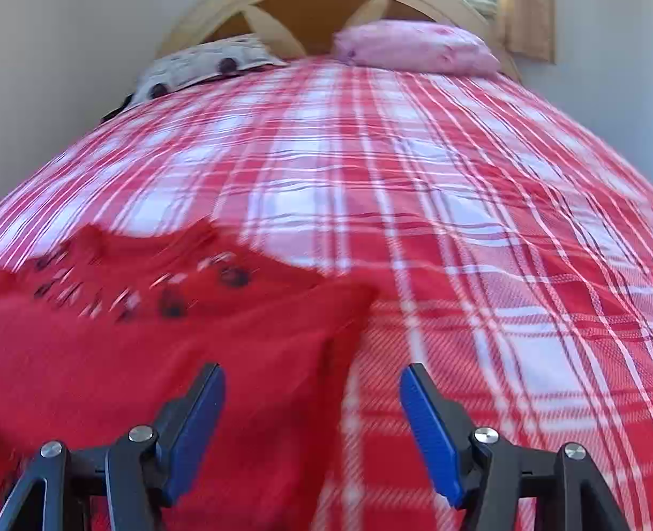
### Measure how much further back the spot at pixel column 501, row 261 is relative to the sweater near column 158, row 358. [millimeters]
63 mm.

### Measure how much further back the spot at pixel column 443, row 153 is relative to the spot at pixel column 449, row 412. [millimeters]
303 mm.

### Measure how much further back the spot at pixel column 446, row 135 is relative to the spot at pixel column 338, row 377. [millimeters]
284 mm.

